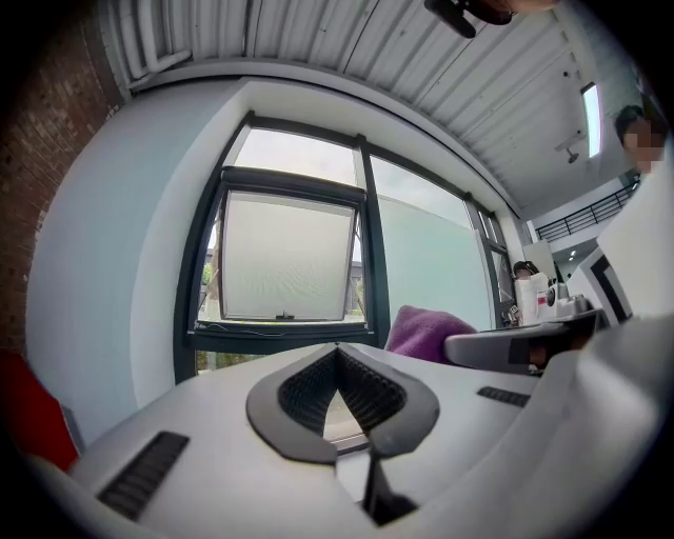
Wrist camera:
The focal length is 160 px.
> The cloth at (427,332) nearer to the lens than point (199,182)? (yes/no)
Yes.
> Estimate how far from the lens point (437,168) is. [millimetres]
Maybe 1389 mm.
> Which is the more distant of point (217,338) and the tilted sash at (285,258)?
I think the tilted sash at (285,258).
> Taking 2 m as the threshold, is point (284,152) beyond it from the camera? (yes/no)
No.
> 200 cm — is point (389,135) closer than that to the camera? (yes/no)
Yes.
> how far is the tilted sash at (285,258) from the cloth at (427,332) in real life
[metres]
Estimated: 0.876 m.
